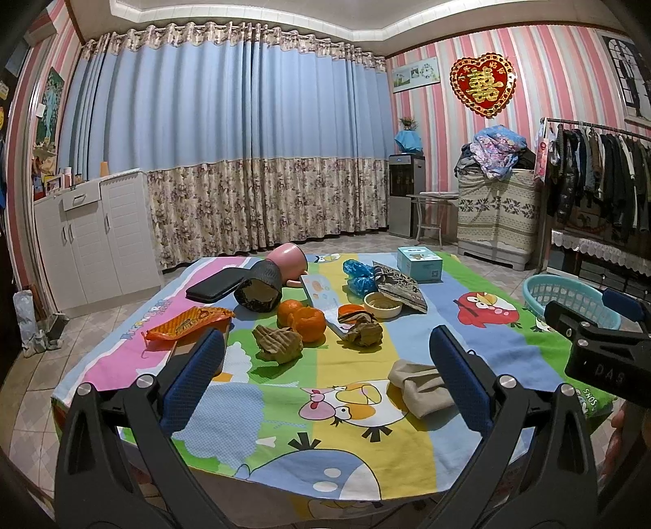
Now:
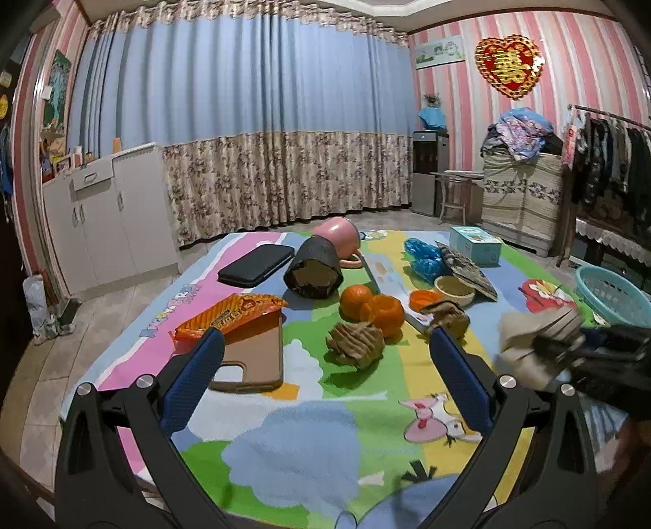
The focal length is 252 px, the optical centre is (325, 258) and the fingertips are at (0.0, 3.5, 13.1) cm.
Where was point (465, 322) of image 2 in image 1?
[376, 330]
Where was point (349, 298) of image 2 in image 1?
[282, 310]
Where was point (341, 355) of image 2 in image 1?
[261, 350]
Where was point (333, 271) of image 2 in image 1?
[272, 289]
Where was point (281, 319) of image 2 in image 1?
[229, 327]
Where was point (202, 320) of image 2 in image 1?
[169, 326]
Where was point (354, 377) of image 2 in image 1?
[275, 370]
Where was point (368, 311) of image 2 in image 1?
[292, 319]
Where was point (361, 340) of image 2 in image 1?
[277, 339]
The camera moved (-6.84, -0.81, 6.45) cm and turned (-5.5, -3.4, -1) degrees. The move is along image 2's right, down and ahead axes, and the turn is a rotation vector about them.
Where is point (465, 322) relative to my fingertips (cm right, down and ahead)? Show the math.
Same point in image 1: (376, 330)
Lens distortion: too large to triangulate
Depth by eye ≈ 22.6 cm
Right of the camera ≈ 14.6 cm
Down from the camera ≈ 6.6 cm
Offset = (right, down, depth) - fingertips = (14.6, 6.6, 22.6) - (0.0, 3.5, 13.1) = (14.6, 3.1, 9.5) cm
Between the fingers? no
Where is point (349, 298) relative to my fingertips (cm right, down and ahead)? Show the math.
Same point in image 1: (282, 310)
Lens distortion: small
Without the rotation = (282, 310) rotated by (5.5, 3.4, 1) degrees = (297, 284)
Disparity in x = 297 - 349 = -52 px
Pixels from centre = 297 - 325 = -28 px
Depth = (focal length × move right - pixels from centre × move ahead) / disparity = (252 × (-6.84) - (-28) × 6.45) / (-52) = (-1723.68 - (-180.6)) / (-52) = -1543.08 / (-52) = 29.7 cm
Right of the camera = (x - centre x) × depth / focal length = (349 - 325) × 29.7 / 252 = 2.8 cm
Down from the camera = (y - centre y) × depth / focal length = (298 - 258) × 29.7 / 252 = 4.7 cm
Offset = (right, down, depth) - fingertips = (2.8, 4.7, 29.7) - (0.0, 3.5, 13.1) = (2.8, 1.2, 16.6) cm
Between the fingers? no
